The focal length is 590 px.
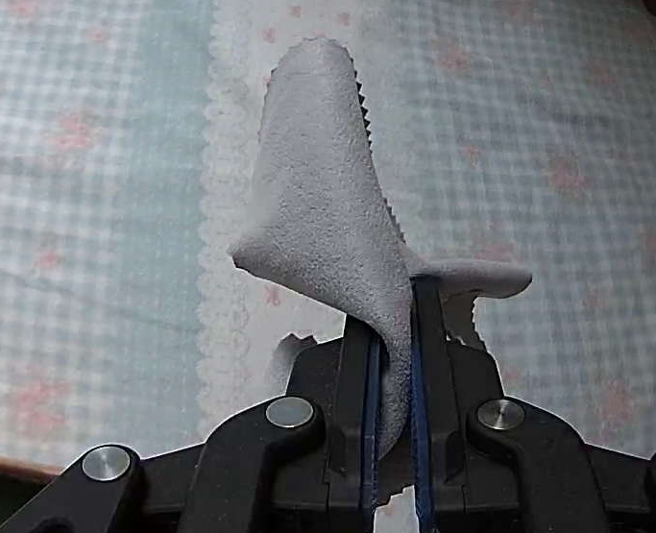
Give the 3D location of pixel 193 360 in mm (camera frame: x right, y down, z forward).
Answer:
(-96, 69, 414)

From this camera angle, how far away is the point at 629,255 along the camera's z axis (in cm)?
48.9

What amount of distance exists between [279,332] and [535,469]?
36.5 centimetres

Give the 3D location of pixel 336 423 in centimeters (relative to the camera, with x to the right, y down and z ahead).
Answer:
(0.1, 2.3, 8.5)

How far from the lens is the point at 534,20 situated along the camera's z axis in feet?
1.869

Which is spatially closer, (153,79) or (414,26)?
(153,79)

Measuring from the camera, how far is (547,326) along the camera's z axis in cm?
45.8

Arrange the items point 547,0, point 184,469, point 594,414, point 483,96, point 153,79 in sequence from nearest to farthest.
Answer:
1. point 184,469
2. point 594,414
3. point 153,79
4. point 483,96
5. point 547,0

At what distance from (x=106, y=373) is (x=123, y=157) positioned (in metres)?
0.170

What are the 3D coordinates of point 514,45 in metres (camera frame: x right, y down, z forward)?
(0.190, -0.223, 0.553)

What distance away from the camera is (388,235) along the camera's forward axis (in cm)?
11.7

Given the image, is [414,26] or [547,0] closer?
[414,26]

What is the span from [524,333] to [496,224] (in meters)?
0.097

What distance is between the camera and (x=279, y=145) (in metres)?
0.122

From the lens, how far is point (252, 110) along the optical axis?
480mm

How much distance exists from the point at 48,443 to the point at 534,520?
0.397m

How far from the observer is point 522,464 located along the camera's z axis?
2.84 inches

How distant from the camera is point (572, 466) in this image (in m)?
0.069

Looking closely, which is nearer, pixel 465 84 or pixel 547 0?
pixel 465 84

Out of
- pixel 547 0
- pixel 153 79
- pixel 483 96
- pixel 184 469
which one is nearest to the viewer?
pixel 184 469

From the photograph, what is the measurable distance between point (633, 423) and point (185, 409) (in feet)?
1.151

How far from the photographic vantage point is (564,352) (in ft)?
1.482

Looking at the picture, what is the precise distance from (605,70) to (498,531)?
0.615 meters
